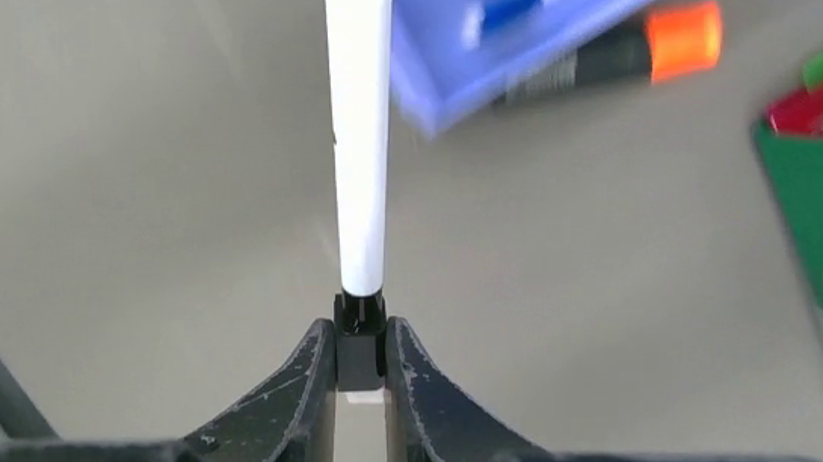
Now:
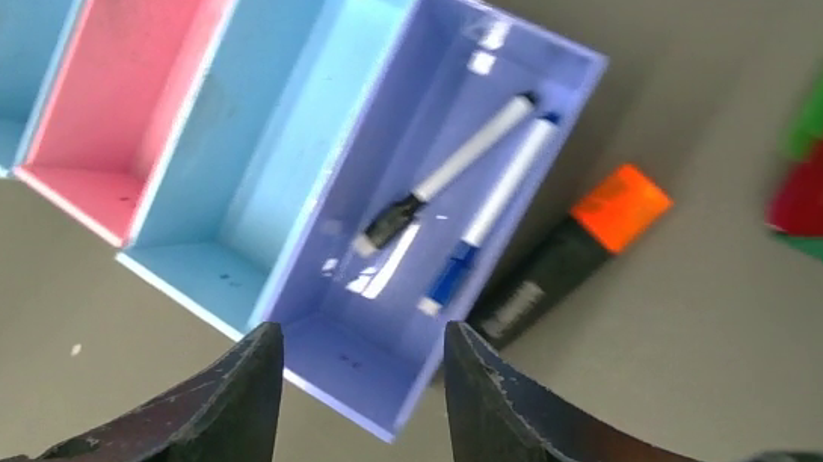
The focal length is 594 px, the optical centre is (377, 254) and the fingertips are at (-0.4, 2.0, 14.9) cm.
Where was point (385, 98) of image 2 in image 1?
out of view
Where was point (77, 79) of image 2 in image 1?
out of view
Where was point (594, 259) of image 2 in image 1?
[636, 71]
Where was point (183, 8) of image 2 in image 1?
out of view
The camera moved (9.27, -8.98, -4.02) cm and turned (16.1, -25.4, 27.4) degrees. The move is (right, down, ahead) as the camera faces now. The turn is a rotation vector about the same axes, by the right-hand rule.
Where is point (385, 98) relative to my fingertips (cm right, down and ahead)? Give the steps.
In image 1: out of view, so can't triangulate
Estimated depth ≈ 24.6 cm
Right of the camera = (x - centre x) * depth / focal length = (385 - 377) * 24.6 / 594 = 0.3 cm
Down from the camera = (y - centre y) * depth / focal length = (98 - 254) * 24.6 / 594 = -6.5 cm
From the fingertips = (right, down, depth) - fingertips = (0.3, -6.5, 24.6) - (-0.4, 2.0, 14.9) = (0.7, -8.5, 9.7) cm
Between the fingers? no
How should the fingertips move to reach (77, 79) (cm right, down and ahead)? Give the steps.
In image 1: out of view, so can't triangulate
Estimated depth ≈ 29.0 cm
Right of the camera ≈ -14.8 cm
Down from the camera ≈ -8.7 cm
From the fingertips = (right, down, depth) - fingertips = (-14.8, -8.7, 29.0) - (-0.4, 2.0, 14.9) = (-14.4, -10.7, 14.1) cm
Between the fingers? no
